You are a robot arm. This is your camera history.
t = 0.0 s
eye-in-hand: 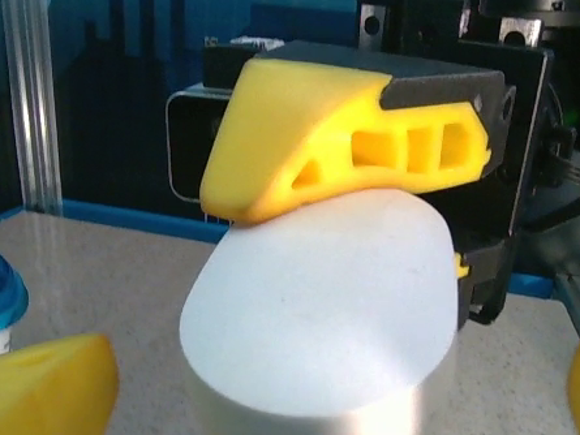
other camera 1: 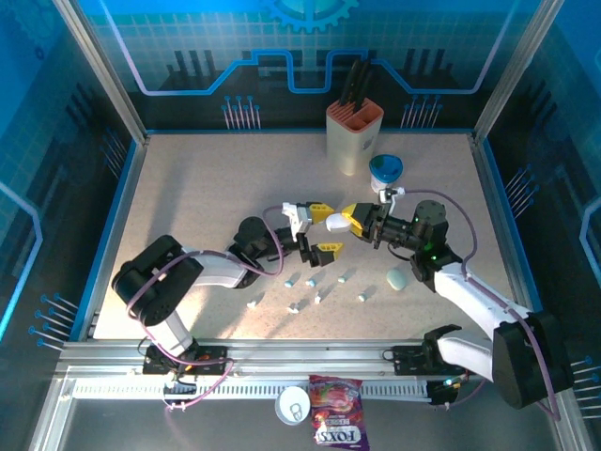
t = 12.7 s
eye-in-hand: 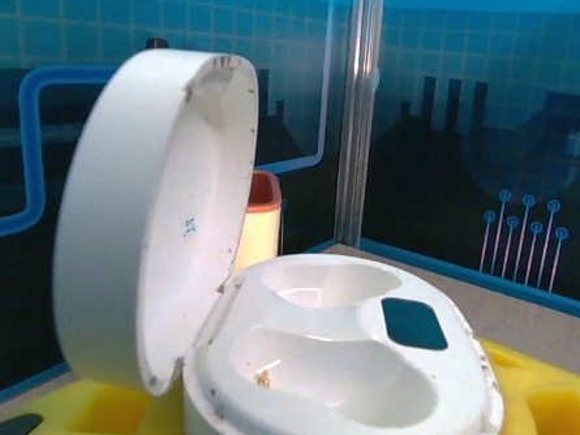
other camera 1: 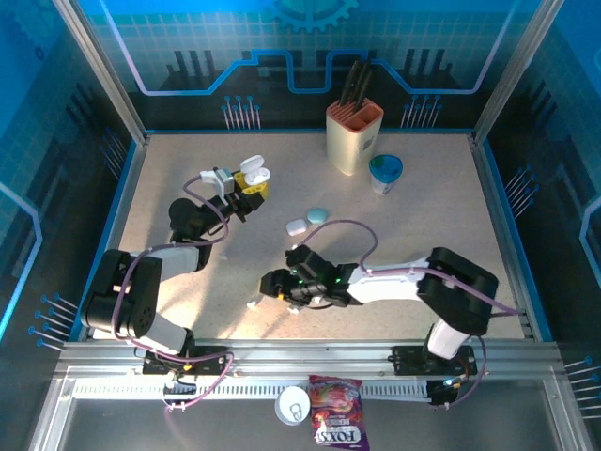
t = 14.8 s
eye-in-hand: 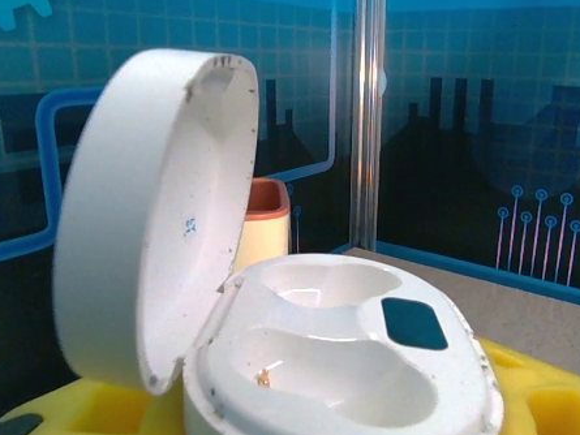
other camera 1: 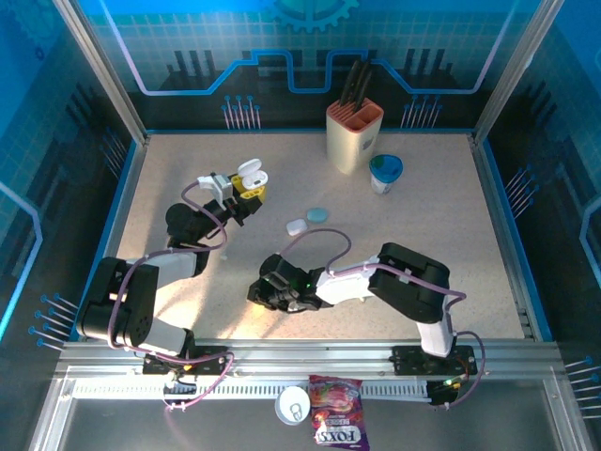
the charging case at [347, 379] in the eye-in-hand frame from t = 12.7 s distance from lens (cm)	6.2
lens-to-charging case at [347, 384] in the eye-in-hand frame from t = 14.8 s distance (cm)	6.1
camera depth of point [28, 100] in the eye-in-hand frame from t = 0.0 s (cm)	71.6
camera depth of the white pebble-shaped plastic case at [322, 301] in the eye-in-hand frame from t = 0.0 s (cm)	7.2
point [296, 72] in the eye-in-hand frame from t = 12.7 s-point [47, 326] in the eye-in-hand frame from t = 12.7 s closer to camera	point [47, 326] in the eye-in-hand frame from t = 12.7 s
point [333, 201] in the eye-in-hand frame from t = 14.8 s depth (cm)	89.9
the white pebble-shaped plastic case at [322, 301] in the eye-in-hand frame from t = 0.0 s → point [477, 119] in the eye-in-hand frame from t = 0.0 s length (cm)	6.2
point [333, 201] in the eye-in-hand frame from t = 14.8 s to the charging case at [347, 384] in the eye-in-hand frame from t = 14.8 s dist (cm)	84.2
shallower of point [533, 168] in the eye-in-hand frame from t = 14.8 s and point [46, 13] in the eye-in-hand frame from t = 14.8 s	point [46, 13] in the eye-in-hand frame from t = 14.8 s
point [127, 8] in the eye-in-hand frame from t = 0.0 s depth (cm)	65.9
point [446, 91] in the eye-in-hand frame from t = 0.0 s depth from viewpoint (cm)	10.1
